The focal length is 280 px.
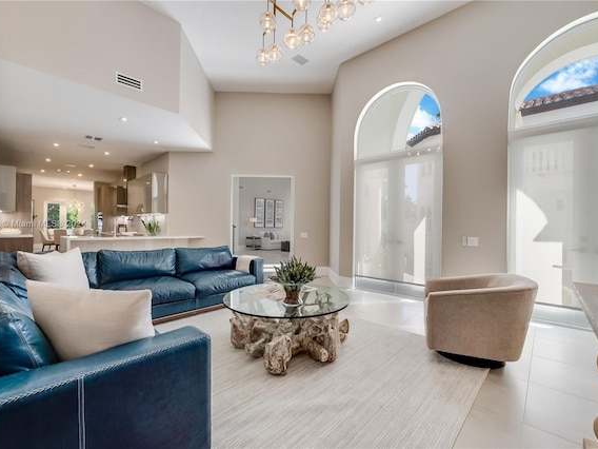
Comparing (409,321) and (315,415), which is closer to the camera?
(315,415)

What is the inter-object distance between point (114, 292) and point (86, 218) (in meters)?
16.0

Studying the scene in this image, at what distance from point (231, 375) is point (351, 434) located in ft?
3.40

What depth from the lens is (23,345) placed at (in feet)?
3.40

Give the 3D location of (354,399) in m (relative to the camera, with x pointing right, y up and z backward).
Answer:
(0.38, -1.23, -1.96)

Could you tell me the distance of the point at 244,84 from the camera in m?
6.10

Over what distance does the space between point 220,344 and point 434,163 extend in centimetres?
397

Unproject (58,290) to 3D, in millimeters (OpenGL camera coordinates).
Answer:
(-1159, -316, -1280)

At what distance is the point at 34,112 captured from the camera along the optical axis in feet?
12.9

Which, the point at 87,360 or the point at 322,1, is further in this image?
the point at 322,1

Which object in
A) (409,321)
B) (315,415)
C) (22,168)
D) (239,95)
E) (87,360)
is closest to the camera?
(87,360)

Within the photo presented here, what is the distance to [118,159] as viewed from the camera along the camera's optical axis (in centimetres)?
719

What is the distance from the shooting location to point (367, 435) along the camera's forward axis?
1639mm

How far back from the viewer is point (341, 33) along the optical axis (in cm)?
451

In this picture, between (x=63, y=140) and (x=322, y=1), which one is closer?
(x=322, y=1)

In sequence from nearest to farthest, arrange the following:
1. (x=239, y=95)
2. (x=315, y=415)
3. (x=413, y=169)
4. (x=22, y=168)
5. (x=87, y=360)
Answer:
(x=87, y=360) < (x=315, y=415) < (x=413, y=169) < (x=239, y=95) < (x=22, y=168)

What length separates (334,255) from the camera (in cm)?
594

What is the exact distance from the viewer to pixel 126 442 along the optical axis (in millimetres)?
1075

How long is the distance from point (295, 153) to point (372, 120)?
1.93 metres

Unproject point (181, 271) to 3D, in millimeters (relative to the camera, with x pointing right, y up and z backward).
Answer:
(-1727, -685, -3969)

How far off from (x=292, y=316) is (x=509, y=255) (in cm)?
311

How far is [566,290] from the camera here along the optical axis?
11.2ft

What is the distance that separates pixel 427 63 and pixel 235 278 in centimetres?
442
